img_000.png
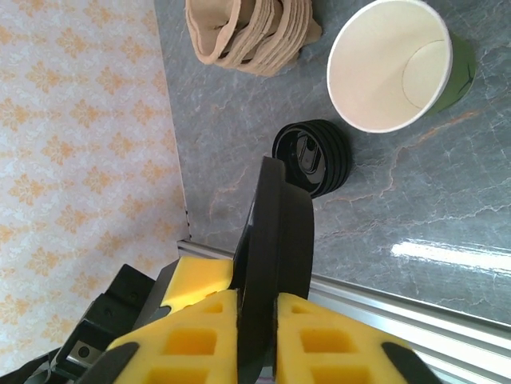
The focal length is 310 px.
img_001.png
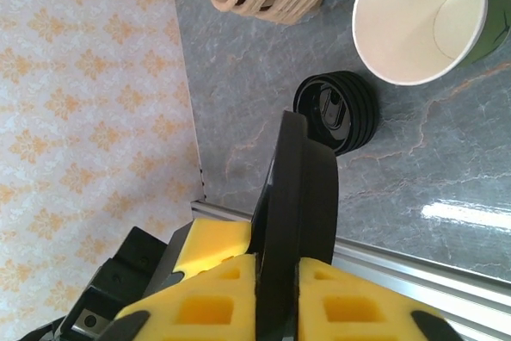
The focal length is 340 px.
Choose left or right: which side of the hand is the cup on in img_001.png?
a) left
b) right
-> b
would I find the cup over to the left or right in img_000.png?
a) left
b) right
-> b
